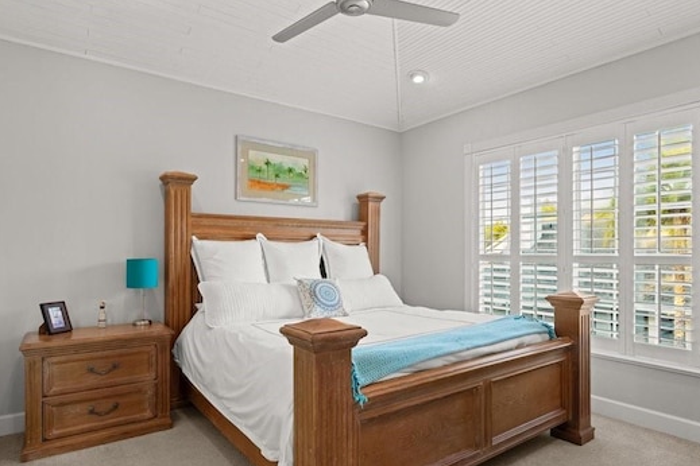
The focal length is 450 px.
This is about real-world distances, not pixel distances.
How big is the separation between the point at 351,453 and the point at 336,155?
11.1 ft

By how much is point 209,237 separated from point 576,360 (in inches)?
114

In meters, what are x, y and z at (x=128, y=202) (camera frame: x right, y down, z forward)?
(-1.73, -0.24, 3.51)

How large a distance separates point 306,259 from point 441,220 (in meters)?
1.58

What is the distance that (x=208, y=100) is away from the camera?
3.94m

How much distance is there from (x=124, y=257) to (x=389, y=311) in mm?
2139

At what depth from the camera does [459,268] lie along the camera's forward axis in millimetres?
4558

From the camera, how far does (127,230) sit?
138 inches

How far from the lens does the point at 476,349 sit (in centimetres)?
247

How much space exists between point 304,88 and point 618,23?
2413 millimetres

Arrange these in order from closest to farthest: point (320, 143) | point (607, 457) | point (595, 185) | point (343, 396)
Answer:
point (343, 396)
point (607, 457)
point (595, 185)
point (320, 143)

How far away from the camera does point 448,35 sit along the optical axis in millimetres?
3215

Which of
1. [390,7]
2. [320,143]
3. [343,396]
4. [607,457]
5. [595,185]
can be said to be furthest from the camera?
[320,143]

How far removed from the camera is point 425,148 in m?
4.99

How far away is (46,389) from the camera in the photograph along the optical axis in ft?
8.89

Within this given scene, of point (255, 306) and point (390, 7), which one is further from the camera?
point (255, 306)

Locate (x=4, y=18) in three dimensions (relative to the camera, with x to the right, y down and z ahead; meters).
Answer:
(-2.19, -1.36, 2.86)

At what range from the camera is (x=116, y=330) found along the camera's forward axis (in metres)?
3.15

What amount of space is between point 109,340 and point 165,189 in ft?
4.18

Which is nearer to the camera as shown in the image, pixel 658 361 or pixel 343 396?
pixel 343 396

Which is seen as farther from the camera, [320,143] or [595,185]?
[320,143]

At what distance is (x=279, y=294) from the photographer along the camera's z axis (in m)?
3.41

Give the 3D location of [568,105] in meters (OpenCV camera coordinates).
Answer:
(1.78, -1.04, 3.74)
